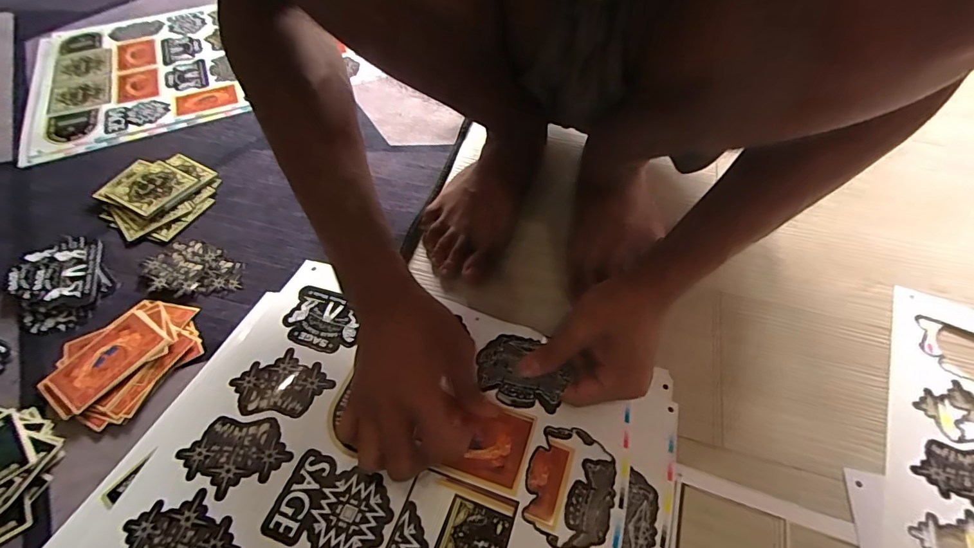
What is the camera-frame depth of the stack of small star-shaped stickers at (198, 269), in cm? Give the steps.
Edge pixels: (139, 275), (244, 267)
Actual size across the line of sight ≈ 10.4 cm
Size in pixels = √((244 − 139)² + (275 − 267)²) = 105 px
Focal length ≈ 460 px
Depth = focal length × actual size ÷ size in pixels = 460 × 10.4 ÷ 105 = 45.6 cm
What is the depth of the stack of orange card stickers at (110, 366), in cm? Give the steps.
Edge pixels: (60, 419), (188, 305)
Actual size across the line of sight ≈ 14.6 cm
Size in pixels = √((188 − 60)² + (419 − 305)²) = 171 px
Depth = focal length × actual size ÷ size in pixels = 460 × 14.6 ÷ 171 = 39.3 cm
